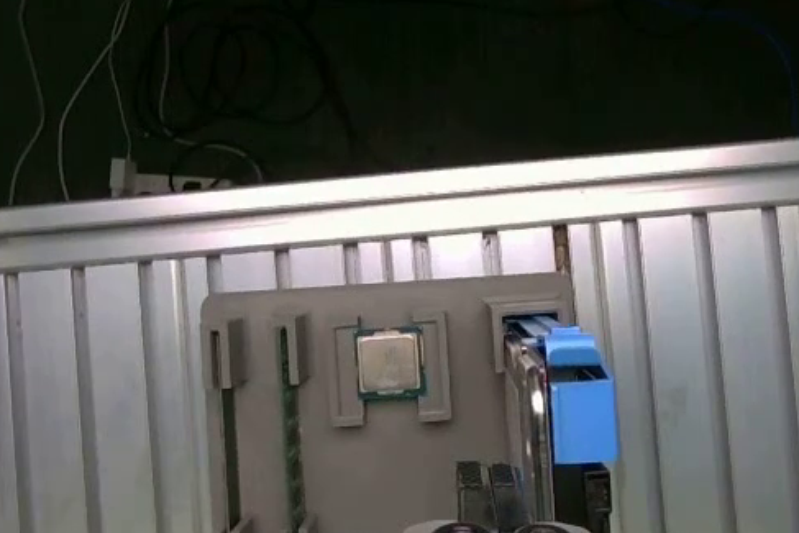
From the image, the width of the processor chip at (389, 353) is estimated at 34 mm.
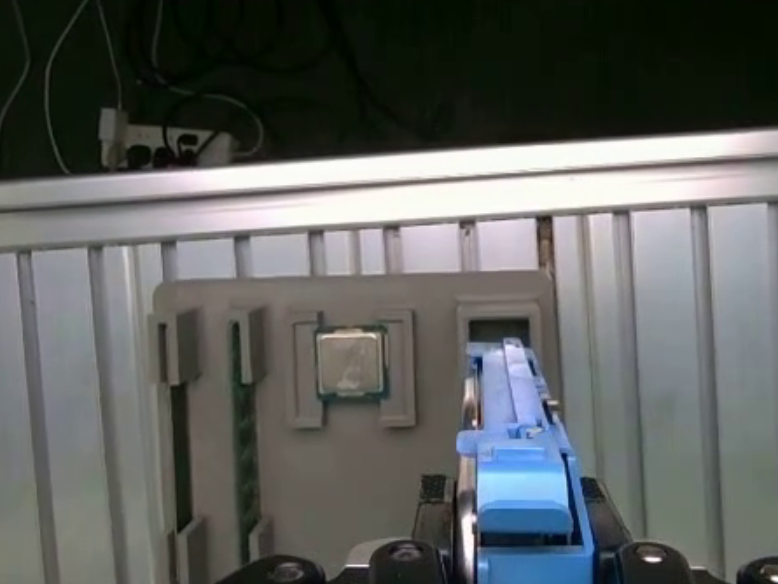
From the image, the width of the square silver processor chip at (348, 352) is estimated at 34 mm.
